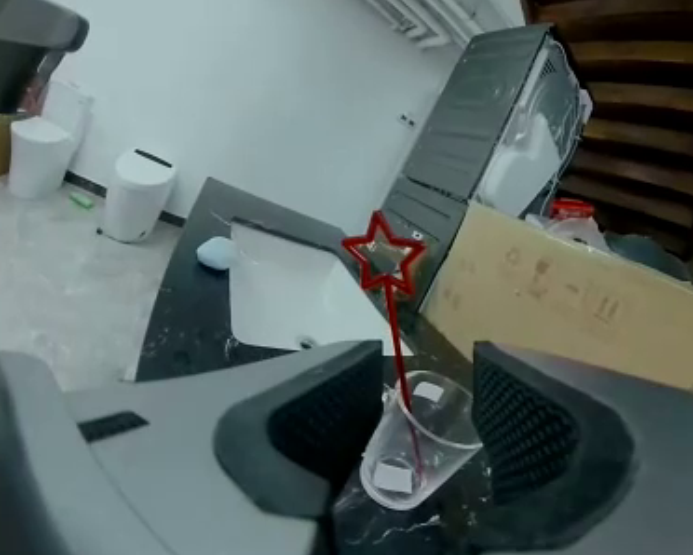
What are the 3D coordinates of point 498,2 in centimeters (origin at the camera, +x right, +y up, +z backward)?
(94.3, 189.5, -116.7)

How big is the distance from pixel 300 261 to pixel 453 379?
0.490 meters

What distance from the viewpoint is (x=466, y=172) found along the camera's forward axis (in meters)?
0.917

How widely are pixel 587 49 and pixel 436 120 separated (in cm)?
120.6

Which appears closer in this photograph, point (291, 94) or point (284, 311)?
point (284, 311)

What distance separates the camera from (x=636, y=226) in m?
1.452

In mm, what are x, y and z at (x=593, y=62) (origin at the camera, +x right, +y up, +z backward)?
(1422, 1249, -924)

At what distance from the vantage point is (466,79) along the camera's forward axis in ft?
3.214

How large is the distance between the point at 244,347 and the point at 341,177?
265.2 centimetres

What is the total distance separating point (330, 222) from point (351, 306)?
2.371 metres

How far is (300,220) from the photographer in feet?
3.235

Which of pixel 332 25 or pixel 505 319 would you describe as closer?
pixel 505 319

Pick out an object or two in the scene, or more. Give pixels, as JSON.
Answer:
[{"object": "red star stick", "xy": [382, 256]}]

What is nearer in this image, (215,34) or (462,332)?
(462,332)

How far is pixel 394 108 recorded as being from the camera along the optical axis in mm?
2537

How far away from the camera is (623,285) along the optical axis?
0.271 m

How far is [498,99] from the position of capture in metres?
0.815

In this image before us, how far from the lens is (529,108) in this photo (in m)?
0.772
